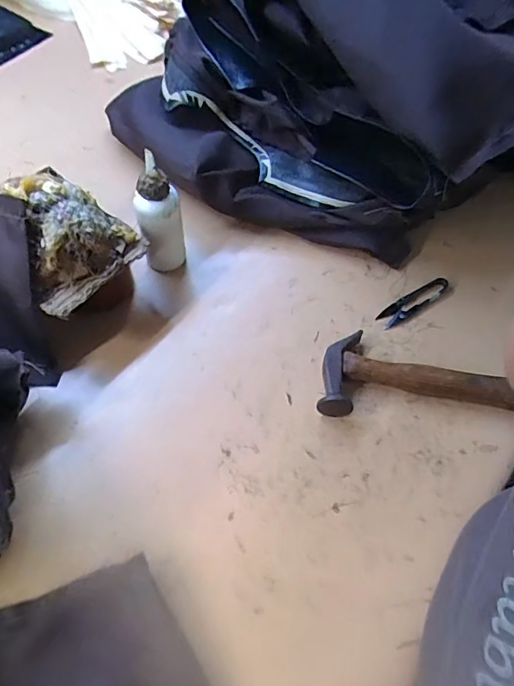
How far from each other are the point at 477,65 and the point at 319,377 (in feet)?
1.12

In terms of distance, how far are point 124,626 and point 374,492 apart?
0.23m

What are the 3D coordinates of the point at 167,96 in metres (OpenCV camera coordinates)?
(-0.110, -0.304, 0.565)

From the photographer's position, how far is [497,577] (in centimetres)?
27.1

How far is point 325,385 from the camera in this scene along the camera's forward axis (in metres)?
0.45

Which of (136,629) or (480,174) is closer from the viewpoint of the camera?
(136,629)

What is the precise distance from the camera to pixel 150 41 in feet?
2.41

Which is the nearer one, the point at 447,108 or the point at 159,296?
the point at 447,108

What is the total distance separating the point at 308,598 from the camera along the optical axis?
37.3 centimetres

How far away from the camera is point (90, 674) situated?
329 millimetres

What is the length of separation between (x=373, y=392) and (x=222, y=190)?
28.0 cm

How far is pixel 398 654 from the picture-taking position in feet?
1.16

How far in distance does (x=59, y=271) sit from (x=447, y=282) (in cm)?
41.8

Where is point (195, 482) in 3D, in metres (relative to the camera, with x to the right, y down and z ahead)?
(-0.055, 0.126, 0.415)

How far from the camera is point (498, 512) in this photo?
31.5 centimetres

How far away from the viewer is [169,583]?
1.188 ft

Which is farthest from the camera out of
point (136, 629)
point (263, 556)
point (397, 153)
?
point (397, 153)

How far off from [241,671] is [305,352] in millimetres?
284

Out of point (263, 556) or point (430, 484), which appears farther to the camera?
point (430, 484)

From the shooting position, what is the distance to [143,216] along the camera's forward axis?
17.91 inches

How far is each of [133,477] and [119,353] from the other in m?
0.13

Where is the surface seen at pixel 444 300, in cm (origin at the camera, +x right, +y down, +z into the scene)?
(21.5, -4.9, 52.6)

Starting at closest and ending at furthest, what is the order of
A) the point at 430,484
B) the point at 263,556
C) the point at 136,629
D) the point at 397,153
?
1. the point at 136,629
2. the point at 263,556
3. the point at 430,484
4. the point at 397,153
